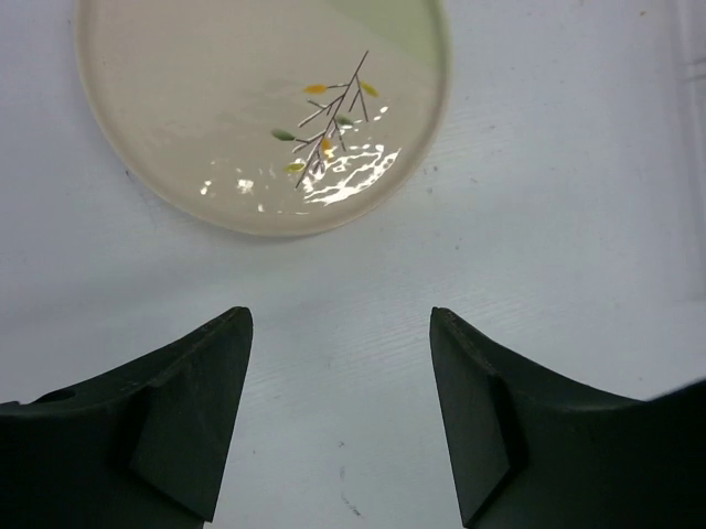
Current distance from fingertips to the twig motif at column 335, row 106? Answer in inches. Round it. I estimate 7 inches.
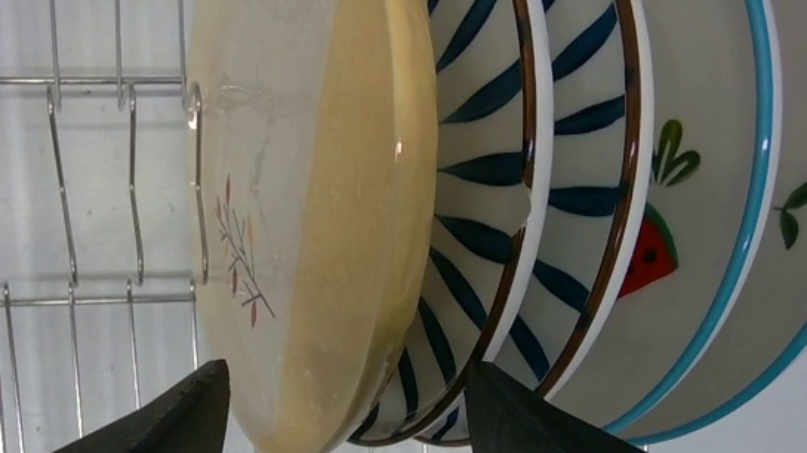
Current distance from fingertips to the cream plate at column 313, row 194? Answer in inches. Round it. I estimate 2 inches.
